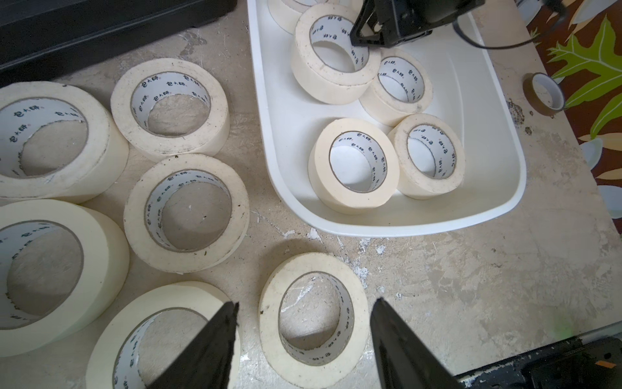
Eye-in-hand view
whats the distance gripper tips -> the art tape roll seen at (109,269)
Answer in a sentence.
It's 0.203m.
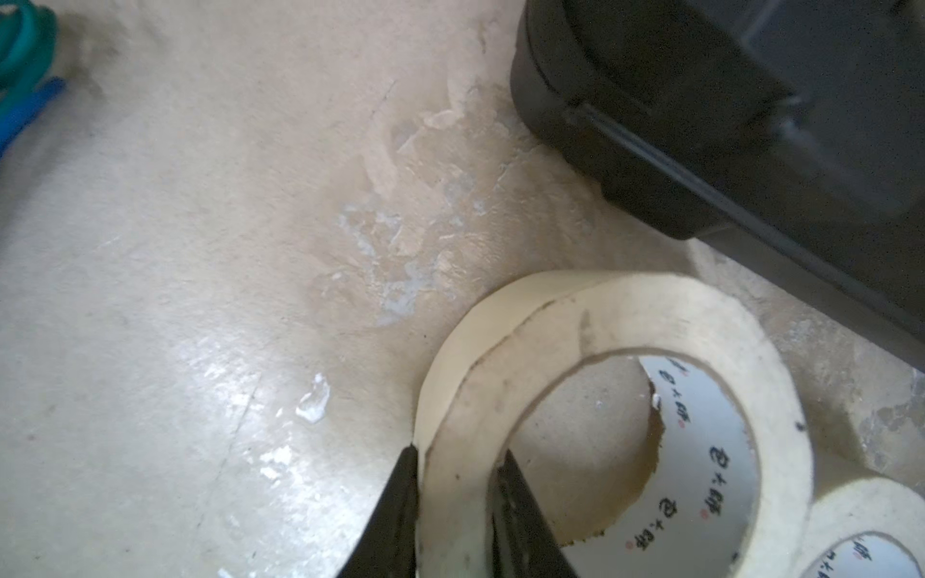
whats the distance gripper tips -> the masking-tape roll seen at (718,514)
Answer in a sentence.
It's 0.081m.
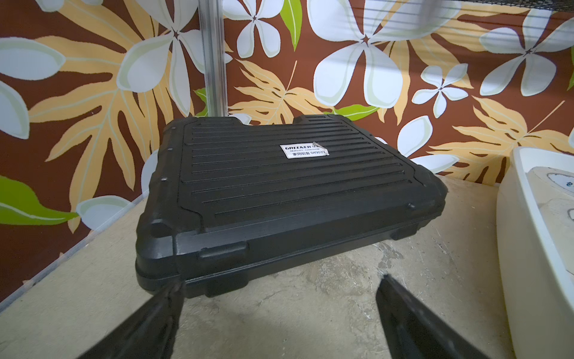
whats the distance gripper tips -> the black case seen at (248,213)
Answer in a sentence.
It's 0.100m.
